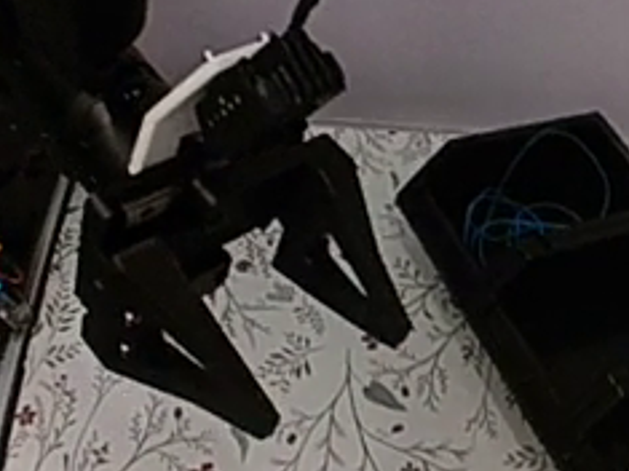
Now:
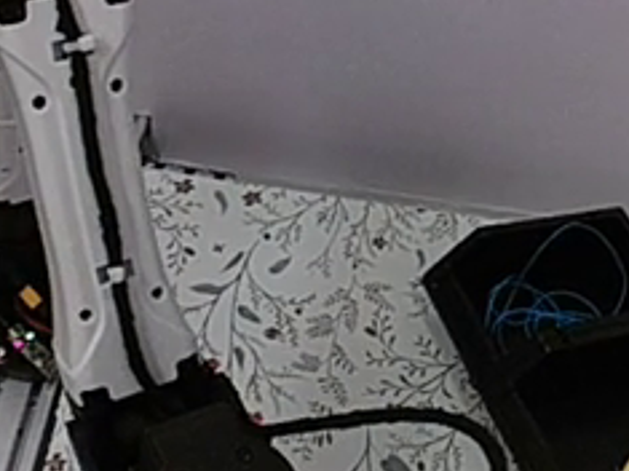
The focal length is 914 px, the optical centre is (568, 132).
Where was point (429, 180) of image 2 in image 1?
[400, 104]
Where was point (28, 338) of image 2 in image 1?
out of view
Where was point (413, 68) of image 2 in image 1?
out of view
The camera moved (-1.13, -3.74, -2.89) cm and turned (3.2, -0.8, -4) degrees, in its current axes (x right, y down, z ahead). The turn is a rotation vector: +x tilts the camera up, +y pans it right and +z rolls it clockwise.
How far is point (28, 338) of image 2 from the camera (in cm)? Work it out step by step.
Same point in image 1: out of view, so can't triangulate
Depth ≈ 57.4 cm
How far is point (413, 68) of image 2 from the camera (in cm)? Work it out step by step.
Same point in image 1: out of view, so can't triangulate
Depth ≈ 82.9 cm
